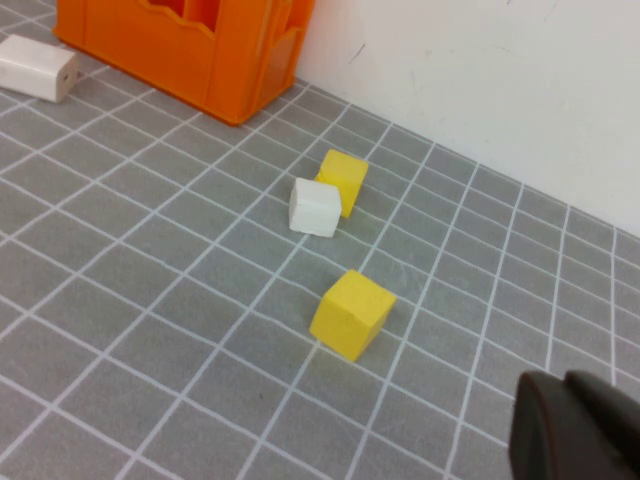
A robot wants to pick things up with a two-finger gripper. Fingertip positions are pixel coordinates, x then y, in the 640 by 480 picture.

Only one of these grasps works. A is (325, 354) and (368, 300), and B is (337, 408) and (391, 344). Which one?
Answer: A

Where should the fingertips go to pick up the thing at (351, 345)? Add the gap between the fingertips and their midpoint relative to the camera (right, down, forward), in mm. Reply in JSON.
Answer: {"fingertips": [[310, 299], [386, 351]], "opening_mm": 58, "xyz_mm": [19, 45, 385]}

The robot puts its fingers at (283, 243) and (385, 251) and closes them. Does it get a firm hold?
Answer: No

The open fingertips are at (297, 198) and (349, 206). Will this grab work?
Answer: No

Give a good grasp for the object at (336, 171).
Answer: [[286, 185], [358, 221]]

